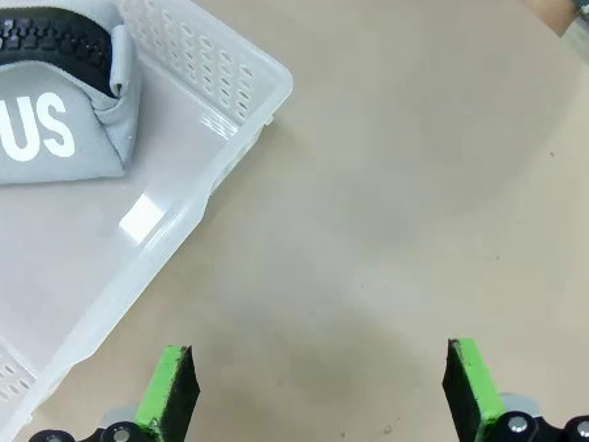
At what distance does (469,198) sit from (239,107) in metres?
0.148

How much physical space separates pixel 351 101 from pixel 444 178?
0.240ft

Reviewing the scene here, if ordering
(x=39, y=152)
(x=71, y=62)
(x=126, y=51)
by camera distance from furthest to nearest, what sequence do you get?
(x=39, y=152) > (x=126, y=51) > (x=71, y=62)

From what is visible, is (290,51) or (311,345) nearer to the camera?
(311,345)

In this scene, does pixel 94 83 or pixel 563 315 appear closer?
pixel 94 83

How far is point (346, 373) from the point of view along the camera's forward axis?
0.253 metres

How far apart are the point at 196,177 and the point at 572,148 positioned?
0.256m

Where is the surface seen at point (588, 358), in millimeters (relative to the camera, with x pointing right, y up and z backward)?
(202, -96, -271)

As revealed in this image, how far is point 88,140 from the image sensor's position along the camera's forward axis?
0.215 metres

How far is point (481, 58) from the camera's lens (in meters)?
0.294

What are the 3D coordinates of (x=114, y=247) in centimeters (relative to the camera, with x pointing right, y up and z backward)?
(-9.9, -1.5, -24.7)

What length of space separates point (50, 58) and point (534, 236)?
289 mm

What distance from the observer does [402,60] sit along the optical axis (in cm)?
28.5

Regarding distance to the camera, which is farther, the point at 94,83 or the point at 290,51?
the point at 290,51

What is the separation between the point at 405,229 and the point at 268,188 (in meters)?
0.082

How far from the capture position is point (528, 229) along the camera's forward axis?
0.913ft

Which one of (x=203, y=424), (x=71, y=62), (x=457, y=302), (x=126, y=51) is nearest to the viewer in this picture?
(x=71, y=62)

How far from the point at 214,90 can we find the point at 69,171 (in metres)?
0.089

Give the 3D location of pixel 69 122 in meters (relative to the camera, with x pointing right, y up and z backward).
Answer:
(-0.108, 0.047, -0.205)

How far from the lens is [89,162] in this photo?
22.7cm

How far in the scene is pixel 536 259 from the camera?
0.905 ft

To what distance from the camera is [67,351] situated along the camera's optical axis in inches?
6.83

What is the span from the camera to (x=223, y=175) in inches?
8.08
